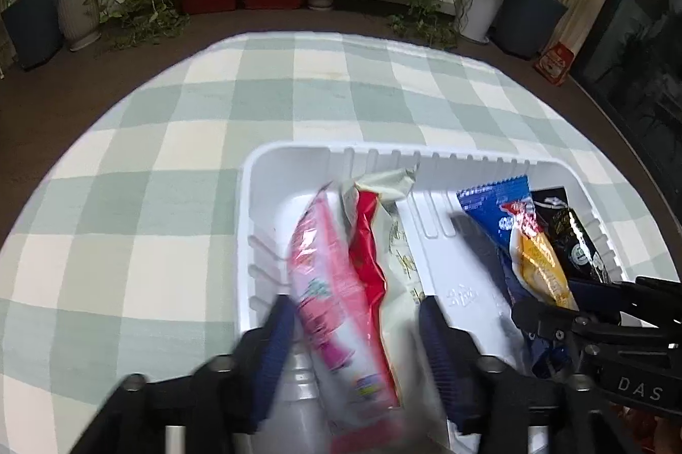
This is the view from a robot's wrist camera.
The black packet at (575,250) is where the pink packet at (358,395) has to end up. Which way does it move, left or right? right
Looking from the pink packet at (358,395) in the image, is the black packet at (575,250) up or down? up
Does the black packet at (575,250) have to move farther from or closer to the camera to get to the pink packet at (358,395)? closer
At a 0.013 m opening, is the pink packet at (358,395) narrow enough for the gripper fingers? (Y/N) N.
